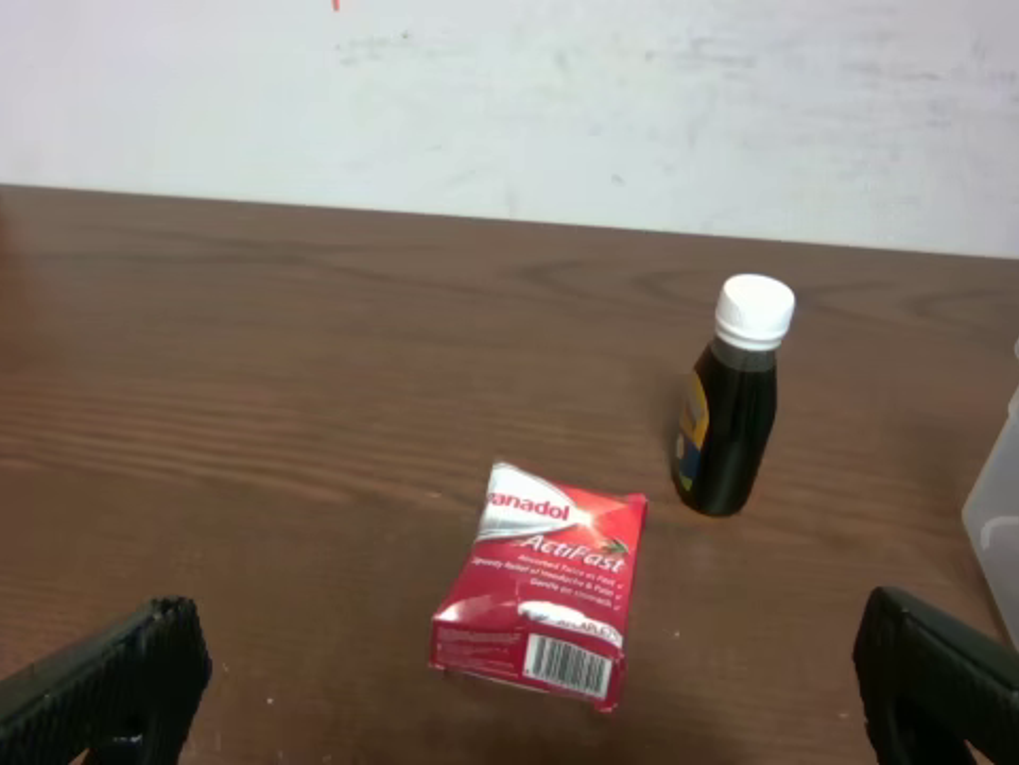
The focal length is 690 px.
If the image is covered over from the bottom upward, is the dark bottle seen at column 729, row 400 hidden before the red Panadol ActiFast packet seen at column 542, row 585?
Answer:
No.
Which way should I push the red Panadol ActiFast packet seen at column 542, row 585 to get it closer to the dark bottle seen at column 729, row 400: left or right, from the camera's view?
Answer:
Right.
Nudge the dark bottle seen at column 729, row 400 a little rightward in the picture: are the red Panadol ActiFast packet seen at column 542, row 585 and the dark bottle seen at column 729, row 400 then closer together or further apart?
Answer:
Further apart.
